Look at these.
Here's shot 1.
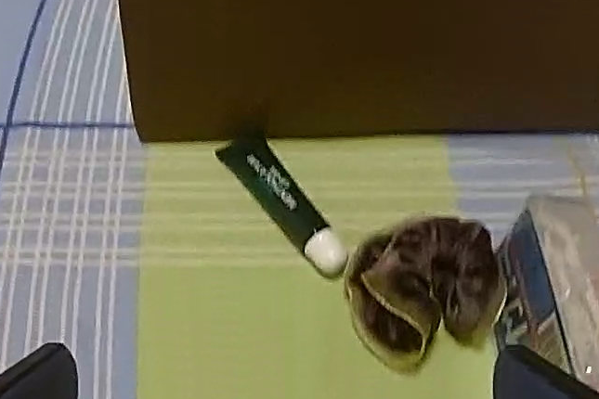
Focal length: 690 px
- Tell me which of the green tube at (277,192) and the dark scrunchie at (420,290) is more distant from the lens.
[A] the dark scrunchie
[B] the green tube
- B
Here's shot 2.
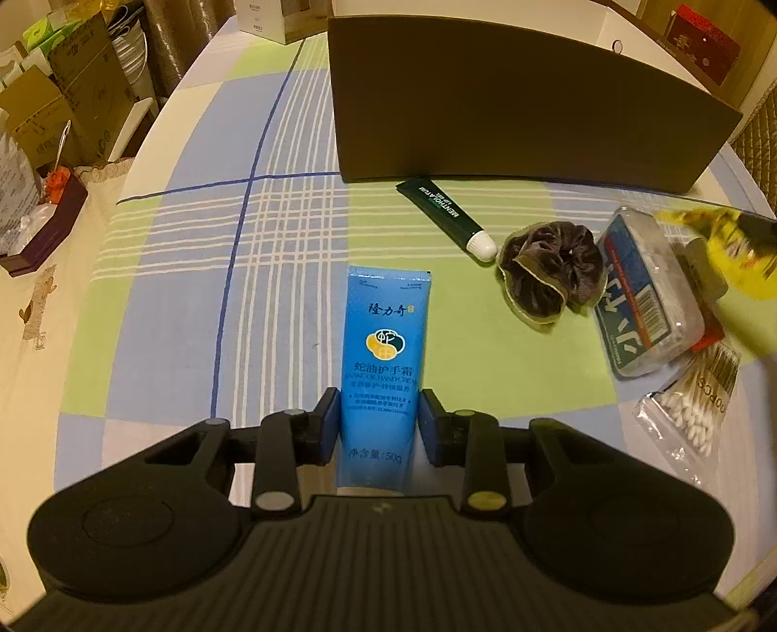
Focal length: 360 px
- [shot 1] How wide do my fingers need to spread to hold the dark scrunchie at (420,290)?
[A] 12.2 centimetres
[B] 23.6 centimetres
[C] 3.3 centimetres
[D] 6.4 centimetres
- D
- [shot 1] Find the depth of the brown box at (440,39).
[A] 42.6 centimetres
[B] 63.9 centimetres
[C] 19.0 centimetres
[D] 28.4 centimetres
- D
